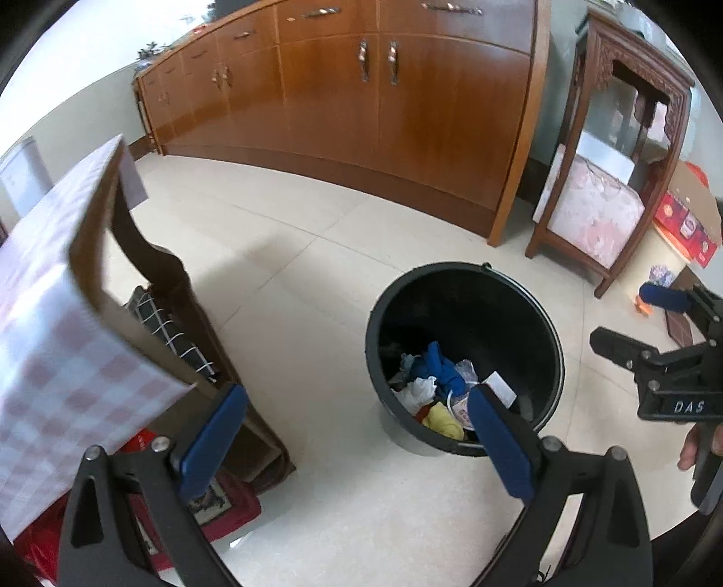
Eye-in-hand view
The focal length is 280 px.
Operator: Pixel (293, 291) is how far from the camera?
A. 645 millimeters
B. 349 millimeters
Robot: A
Operator: Which of pixel (563, 178) and pixel (205, 125) is at the greater distance from the camera?
A. pixel (205, 125)
B. pixel (563, 178)
Robot: A
Operator: Would you say pixel (382, 72) or pixel (216, 90) is farther from the camera?
A. pixel (382, 72)
B. pixel (216, 90)
Robot: B
Operator: Estimate how far pixel (293, 291) lies from pixel (356, 247) in the physical scene.
A. 216 millimeters
B. 122 millimeters
Robot: A
Operator: Distance from pixel (216, 90) to pixel (563, 178)?
A. 1370 millimeters
B. 3486 millimeters
C. 2185 millimeters
D. 5562 millimeters
Robot: A
